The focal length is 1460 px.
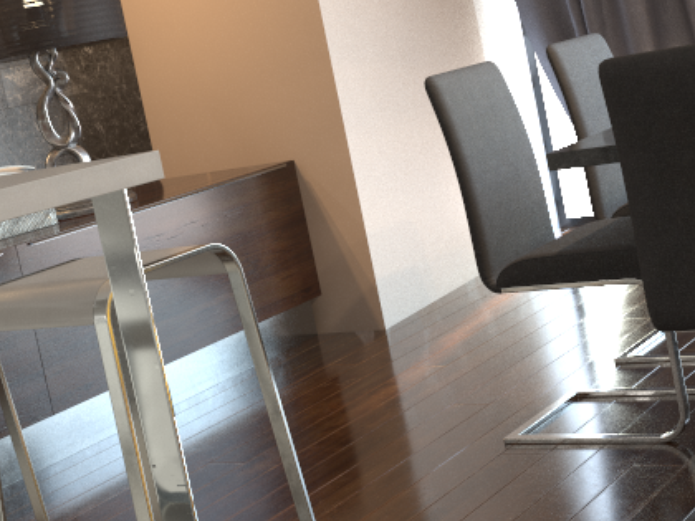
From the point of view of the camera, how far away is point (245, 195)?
532 centimetres

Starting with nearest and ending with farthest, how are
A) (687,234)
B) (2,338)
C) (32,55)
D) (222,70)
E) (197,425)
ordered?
(687,234), (2,338), (197,425), (32,55), (222,70)

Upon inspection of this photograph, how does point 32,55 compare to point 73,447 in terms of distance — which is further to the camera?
point 32,55

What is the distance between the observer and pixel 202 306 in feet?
16.7

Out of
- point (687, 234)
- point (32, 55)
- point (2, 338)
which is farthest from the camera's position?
point (32, 55)

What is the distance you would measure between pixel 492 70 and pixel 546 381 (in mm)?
973

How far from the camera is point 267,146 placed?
5.62 m

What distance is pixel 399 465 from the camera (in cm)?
379

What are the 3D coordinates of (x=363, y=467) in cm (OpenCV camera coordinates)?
(4, 54, 385)

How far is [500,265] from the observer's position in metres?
3.75

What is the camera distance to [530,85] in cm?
692

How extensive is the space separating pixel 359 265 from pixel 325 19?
0.94m

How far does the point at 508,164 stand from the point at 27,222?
1.76 metres

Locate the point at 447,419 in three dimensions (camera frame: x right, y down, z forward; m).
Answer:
(0.28, 0.44, 4.13)

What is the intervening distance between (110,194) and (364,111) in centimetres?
348

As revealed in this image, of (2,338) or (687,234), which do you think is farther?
(2,338)

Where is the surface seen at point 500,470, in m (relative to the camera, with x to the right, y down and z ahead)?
(0.37, 0.51, 3.59)

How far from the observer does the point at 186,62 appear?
575 cm

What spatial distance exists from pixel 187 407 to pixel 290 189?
1.03m

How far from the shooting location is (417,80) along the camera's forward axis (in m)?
5.94

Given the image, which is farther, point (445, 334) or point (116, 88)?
point (116, 88)

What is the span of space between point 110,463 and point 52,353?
1.29 feet

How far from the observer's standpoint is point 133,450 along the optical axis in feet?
7.65
